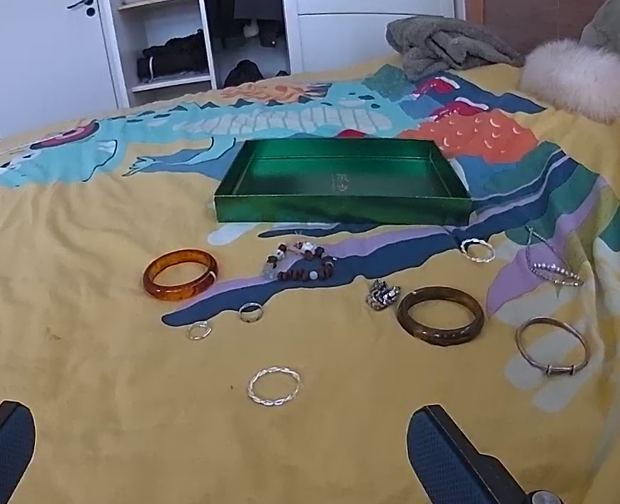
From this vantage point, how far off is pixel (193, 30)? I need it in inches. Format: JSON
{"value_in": 77.7}
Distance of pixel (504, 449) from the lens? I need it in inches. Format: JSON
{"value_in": 9.7}
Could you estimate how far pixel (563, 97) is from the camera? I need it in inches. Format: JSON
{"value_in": 23.7}
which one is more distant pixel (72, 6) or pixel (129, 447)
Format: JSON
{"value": "pixel (72, 6)"}
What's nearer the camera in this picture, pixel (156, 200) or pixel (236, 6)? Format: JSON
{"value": "pixel (156, 200)"}
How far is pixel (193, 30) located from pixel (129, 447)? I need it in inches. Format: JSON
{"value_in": 85.7}
